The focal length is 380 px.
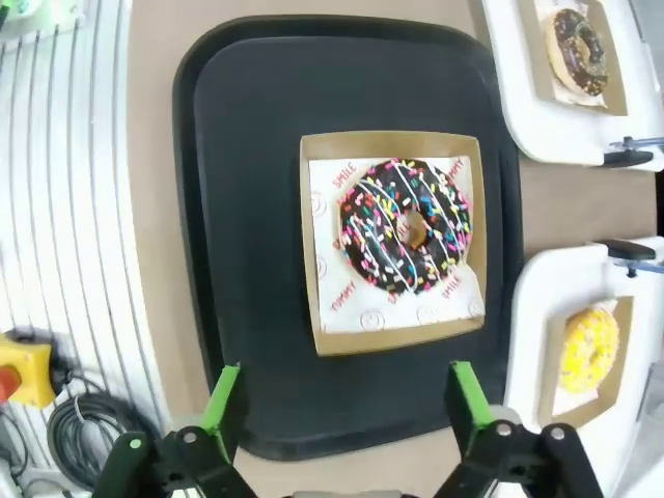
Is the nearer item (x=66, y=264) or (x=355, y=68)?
(x=355, y=68)

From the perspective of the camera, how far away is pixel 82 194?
1.157ft

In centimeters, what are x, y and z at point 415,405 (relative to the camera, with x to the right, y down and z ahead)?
(7.1, 11.3, 27.8)

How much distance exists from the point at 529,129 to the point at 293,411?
0.284m

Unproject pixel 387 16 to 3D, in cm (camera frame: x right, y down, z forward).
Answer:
(4.6, -18.3, 23.9)

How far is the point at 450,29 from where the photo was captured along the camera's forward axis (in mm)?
245

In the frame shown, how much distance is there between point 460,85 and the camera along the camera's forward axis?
0.828 ft

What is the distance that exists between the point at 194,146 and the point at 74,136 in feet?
0.743

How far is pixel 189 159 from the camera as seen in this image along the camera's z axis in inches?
9.22

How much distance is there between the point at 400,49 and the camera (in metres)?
0.244

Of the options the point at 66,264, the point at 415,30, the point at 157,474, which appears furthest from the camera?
the point at 66,264

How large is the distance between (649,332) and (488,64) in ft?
1.085

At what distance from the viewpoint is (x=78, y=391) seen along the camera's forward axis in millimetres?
371

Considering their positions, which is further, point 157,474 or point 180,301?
point 180,301

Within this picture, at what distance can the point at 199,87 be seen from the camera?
0.769 ft

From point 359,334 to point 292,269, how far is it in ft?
0.209

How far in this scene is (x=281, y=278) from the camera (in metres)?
0.258

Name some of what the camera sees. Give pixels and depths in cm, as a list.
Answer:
- large black rectangular plastic tray (250,208): 25.1 cm
